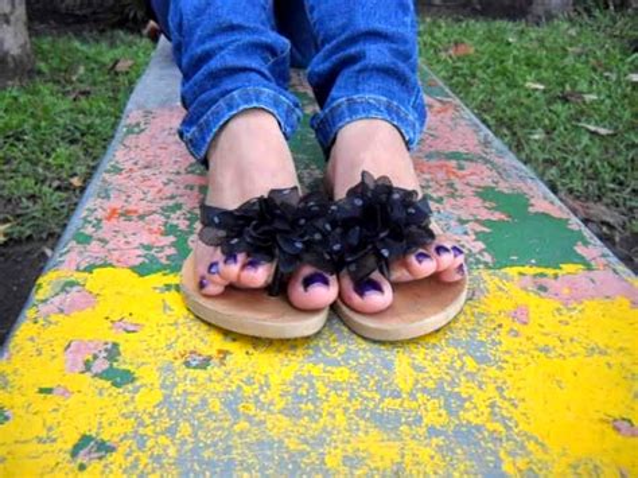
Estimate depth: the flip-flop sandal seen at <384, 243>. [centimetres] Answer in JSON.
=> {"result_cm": 86.1}
